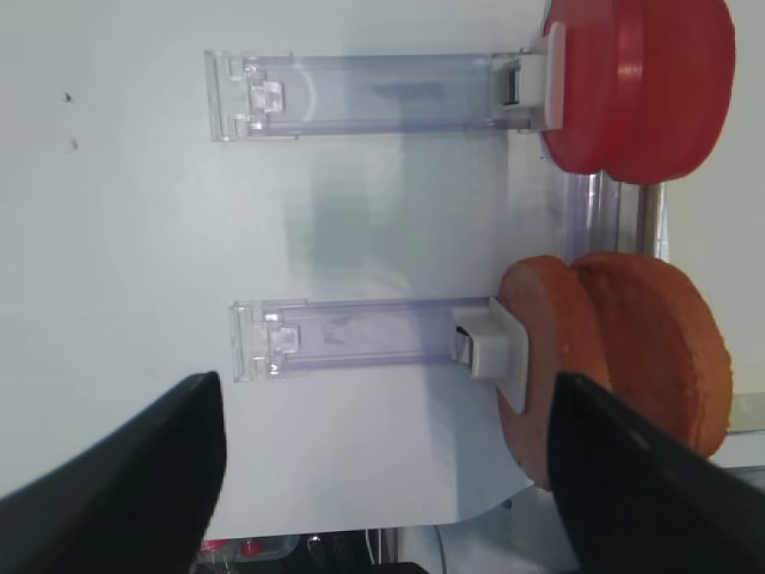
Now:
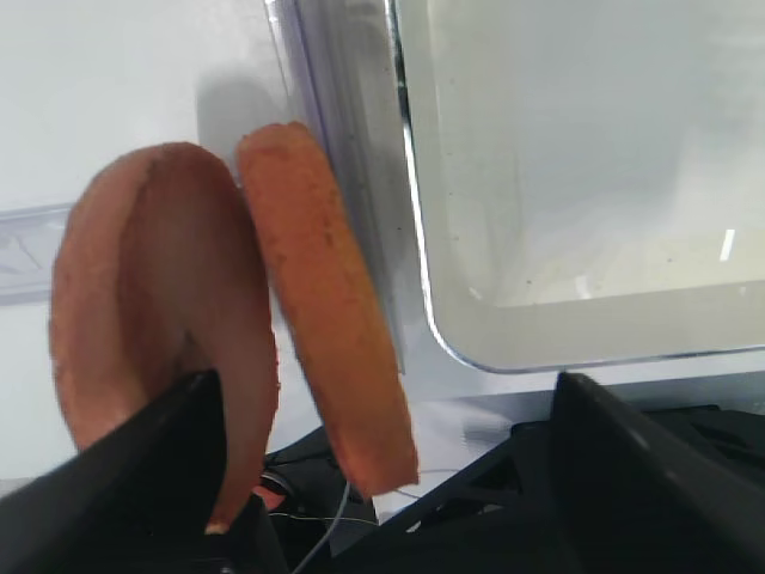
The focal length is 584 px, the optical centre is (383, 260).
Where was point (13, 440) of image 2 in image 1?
[272, 499]
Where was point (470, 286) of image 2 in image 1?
hidden
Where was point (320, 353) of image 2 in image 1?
[706, 353]
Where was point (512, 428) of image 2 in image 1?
out of view
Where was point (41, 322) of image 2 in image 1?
[347, 388]
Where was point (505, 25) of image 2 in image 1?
[690, 219]
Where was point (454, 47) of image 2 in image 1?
[662, 227]
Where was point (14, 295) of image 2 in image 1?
[338, 366]
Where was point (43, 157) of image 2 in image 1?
[403, 268]
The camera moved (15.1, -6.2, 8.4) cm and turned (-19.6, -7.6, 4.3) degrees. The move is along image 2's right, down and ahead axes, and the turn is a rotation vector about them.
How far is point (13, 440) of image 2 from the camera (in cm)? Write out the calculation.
Same point in image 1: (272, 499)
Lens distortion: small
With the camera's turn undone = (272, 499) rotated by (19.6, 7.6, -4.3) degrees = (366, 289)
Parallax in x = 366 - 13 = 353 px
Pixels from centre = 366 - 383 = -17 px
Depth = (focal length * move right - pixels from centre * move ahead) / parallax = (584 * 15.1 - (-17) * 8.4) / 353 = (8818.4 - (-142.8)) / 353 = 8961.2 / 353 = 25.4 cm
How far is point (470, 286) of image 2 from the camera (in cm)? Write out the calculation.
Same point in image 1: hidden, so can't triangulate
Depth ~ 20.9 cm
